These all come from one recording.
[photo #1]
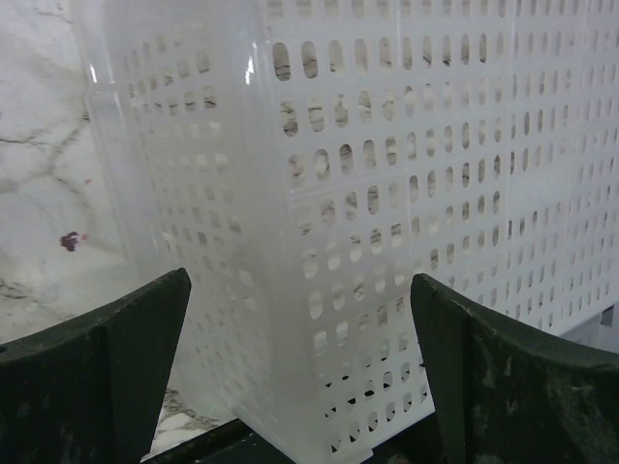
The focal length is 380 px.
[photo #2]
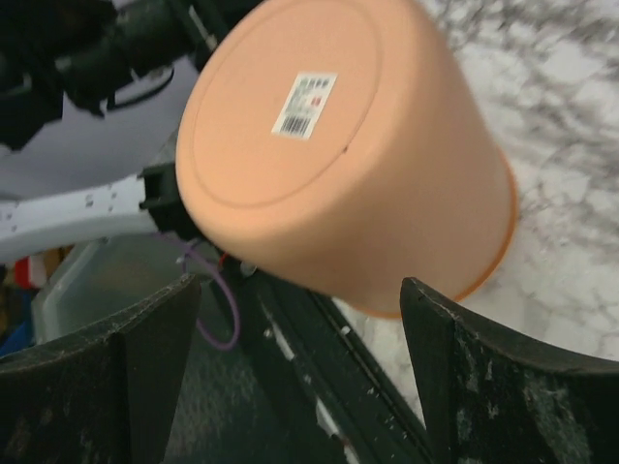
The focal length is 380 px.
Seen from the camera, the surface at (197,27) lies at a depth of 0.312 metres.
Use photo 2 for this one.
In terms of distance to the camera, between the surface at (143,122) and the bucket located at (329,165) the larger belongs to the surface at (143,122).
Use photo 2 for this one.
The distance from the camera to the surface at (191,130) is 0.284 metres.
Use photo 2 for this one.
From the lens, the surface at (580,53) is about 0.383 metres away.
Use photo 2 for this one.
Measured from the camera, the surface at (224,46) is 0.295 metres away.
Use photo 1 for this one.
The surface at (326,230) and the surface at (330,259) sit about 0.011 metres from each other.
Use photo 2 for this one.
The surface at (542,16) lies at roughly 0.416 metres from the camera.
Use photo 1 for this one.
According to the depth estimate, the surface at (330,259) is 0.133 metres from the camera.
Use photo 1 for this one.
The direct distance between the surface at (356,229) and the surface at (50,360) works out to 0.095 metres.
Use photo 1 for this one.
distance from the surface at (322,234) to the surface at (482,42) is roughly 0.100 metres
